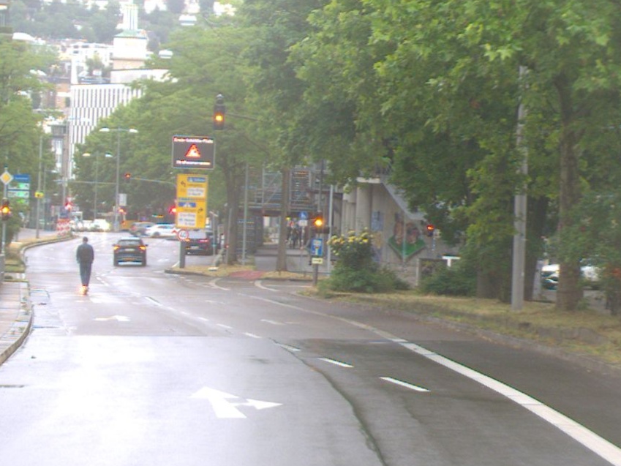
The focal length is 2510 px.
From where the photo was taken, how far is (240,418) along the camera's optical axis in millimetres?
21791

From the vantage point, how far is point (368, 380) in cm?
2829

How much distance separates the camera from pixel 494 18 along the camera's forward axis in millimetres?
32835

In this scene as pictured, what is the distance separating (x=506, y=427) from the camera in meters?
21.3

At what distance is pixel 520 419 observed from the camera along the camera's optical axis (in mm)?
22469

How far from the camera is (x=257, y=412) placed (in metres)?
22.8

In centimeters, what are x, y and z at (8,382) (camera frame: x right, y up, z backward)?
(-329, -162, -2733)

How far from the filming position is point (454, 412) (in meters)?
23.3

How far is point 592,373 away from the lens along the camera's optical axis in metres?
31.1

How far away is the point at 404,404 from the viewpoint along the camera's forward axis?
24163 mm
